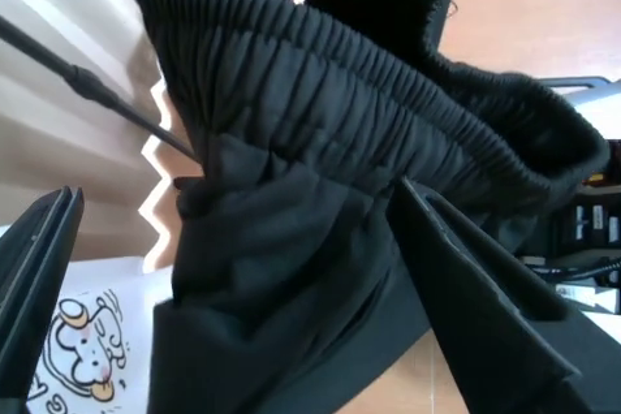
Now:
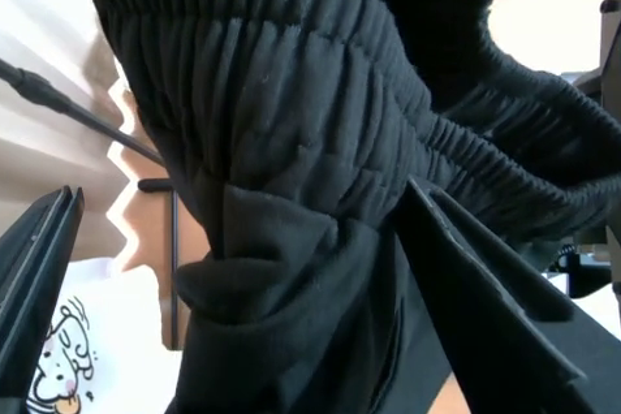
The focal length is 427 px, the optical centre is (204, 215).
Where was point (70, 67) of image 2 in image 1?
[115, 65]
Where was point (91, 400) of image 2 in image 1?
[124, 387]
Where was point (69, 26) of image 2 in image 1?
[117, 26]
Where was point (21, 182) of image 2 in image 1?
[61, 176]
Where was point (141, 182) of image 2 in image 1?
[176, 180]
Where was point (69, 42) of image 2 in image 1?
[115, 41]
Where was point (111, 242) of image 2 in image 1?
[143, 238]
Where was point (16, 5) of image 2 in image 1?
[66, 7]
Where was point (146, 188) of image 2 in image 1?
[179, 185]
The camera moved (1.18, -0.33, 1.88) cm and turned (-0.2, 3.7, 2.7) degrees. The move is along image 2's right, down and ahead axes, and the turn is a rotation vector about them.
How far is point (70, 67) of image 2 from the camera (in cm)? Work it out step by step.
Match in image 1: (115, 65)
Lens distortion: small
With the camera's turn undone = (115, 65) rotated by (0.2, -3.7, -2.7) degrees = (78, 66)
Shift in x = 78 - 70 = 8 px, too small to triangulate
Estimated depth ≈ 114.6 cm
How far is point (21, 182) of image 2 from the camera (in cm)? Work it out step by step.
Match in image 1: (61, 176)
Lens distortion: small
With the camera's turn undone = (61, 176) rotated by (0.2, -3.7, -2.7) degrees = (28, 181)
Shift in x = 28 - 21 = 7 px, too small to triangulate
Estimated depth ≈ 93.7 cm
